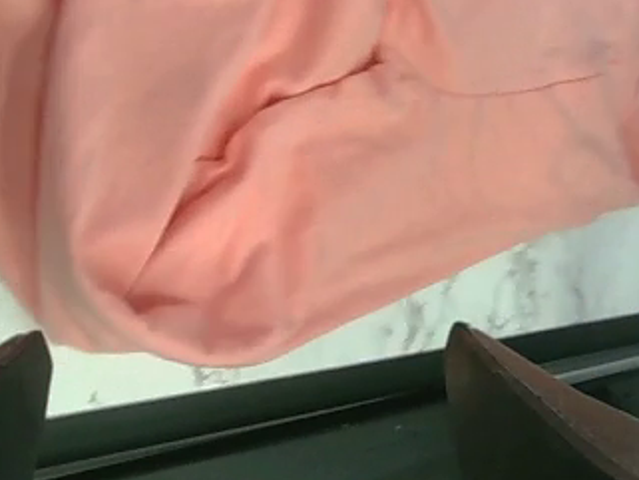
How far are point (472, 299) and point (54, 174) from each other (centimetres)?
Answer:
Around 29.5 centimetres
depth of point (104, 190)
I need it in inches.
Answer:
Around 10.6 inches
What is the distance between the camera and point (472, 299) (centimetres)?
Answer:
Around 48.3 centimetres
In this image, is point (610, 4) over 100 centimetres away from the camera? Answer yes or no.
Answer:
No
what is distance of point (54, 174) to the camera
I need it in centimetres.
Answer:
Around 25.9 centimetres
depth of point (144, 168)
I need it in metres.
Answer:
Around 0.281 metres
